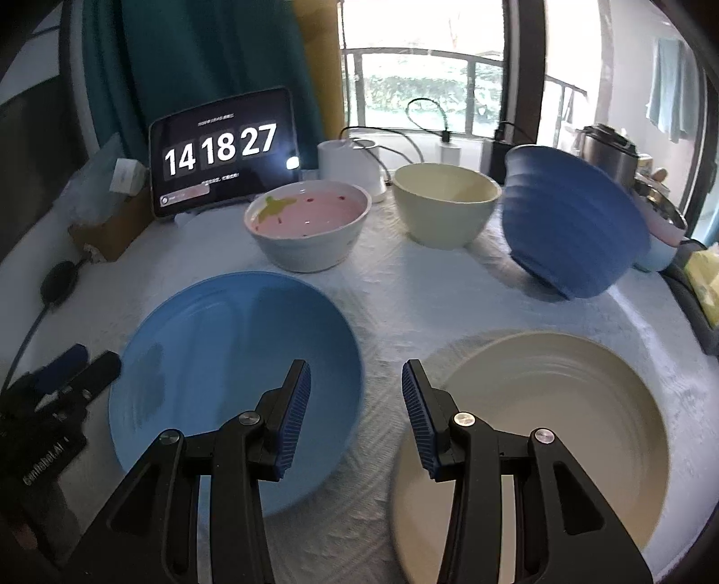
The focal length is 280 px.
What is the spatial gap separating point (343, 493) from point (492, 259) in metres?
0.255

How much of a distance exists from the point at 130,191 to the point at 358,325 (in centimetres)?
37.5

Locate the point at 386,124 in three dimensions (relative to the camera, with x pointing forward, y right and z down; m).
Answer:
(1.649, 0.209, -1.170)

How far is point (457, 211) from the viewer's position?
9.00 inches

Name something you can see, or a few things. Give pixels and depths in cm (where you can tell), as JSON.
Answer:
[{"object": "blue plate", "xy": [234, 382], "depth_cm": 17.5}, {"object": "white tablecloth", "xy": [386, 287], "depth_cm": 24.4}, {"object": "cream plate", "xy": [552, 426]}, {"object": "pink bowl", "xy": [310, 231]}]

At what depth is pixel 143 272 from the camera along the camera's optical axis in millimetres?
274

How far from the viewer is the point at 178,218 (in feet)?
1.127

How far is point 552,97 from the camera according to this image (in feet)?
4.099

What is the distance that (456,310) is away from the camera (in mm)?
220

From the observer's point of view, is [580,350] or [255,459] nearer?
[255,459]

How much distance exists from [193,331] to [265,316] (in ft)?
0.212

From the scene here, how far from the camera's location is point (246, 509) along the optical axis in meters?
0.043

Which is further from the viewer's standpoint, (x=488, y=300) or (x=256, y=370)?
(x=488, y=300)

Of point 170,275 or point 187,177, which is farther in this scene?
point 187,177

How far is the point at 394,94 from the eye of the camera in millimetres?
1482

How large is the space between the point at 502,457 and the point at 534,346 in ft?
0.390

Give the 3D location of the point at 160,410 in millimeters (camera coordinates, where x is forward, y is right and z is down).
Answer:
(151, -142, 85)

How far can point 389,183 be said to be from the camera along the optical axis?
40.0cm
